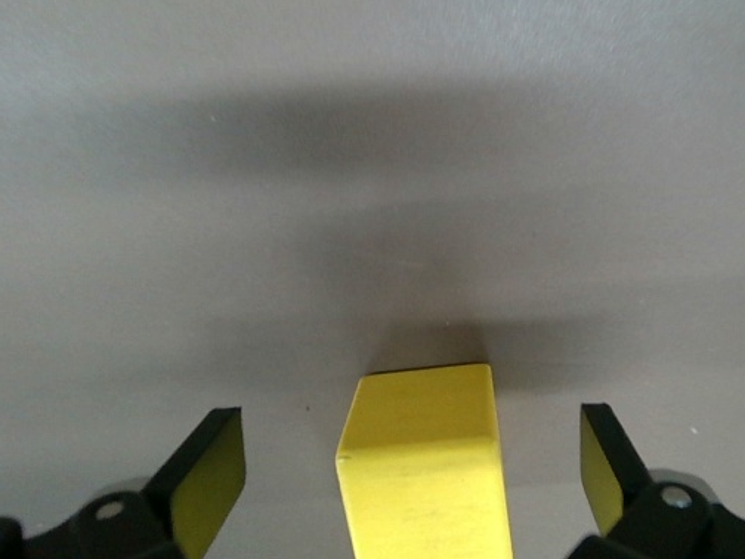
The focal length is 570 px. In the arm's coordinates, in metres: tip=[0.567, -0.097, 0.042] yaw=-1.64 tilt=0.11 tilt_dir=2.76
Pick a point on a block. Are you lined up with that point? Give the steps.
Block: at (424, 460)
Going straight down, the gripper lands at: (424, 337)
Offset right in the image ≈ 0.003 m
Offset up in the image ≈ -0.019 m
Image right, in the arm's axes = (cos(yaw), sin(yaw)) = (cos(-1.64), sin(-1.64)) = (-0.069, -0.998)
Image up, in the arm's axes = (-sin(yaw), cos(yaw)) = (0.998, -0.069)
Move = offset right × image right + offset up × image up = 0.003 × (-0.069, -0.998) + (-0.019) × (0.998, -0.069) = (-0.019, -0.002) m
Target = tip + move = (0.567, -0.097) + (-0.019, -0.002) = (0.548, -0.099) m
Distance to move = √((-0.019)² + (-0.002)²) = 0.019 m
Lined up (within 0.02 m)? 0.019 < 0.02, so yes
